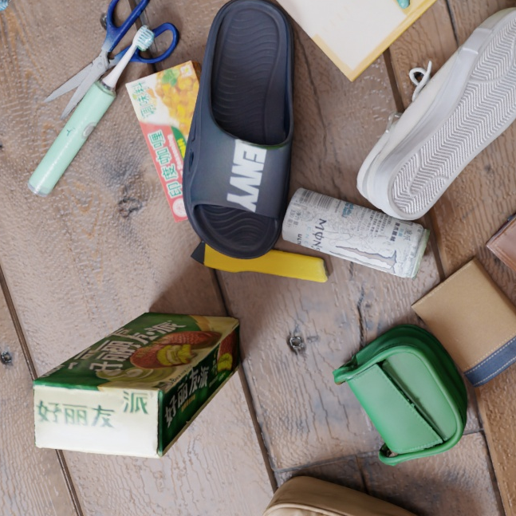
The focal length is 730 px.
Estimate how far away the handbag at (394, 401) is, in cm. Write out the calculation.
Edge pixels: (375, 338), (441, 453)
True span ≈ 14.1 cm
Apparent span = √((441 - 375)² + (453 - 338)²) = 133 px
Depth = focal length · true span / apparent span = 730 · 14.1 / 133 = 77.4 cm
